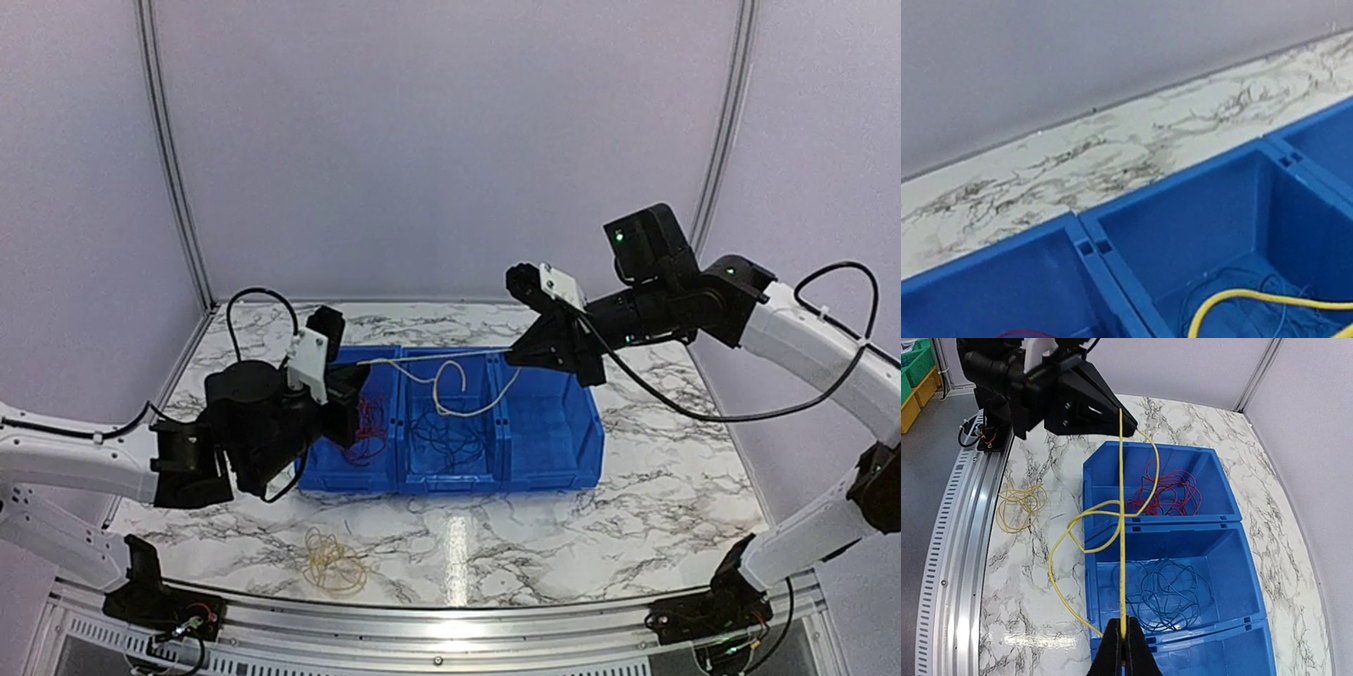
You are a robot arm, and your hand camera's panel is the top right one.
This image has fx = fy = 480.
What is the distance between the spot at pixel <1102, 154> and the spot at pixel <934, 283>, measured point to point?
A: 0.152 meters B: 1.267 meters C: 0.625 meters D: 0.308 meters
D
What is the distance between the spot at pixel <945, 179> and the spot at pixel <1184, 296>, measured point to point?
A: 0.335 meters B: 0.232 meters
A
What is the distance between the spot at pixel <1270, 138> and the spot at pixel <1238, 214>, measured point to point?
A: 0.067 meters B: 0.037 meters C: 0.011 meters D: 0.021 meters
A
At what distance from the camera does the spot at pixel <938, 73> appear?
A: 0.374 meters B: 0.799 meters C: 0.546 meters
C
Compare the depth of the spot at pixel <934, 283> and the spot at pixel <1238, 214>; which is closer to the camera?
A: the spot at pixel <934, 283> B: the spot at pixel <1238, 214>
A
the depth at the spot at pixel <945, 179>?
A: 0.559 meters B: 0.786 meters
A
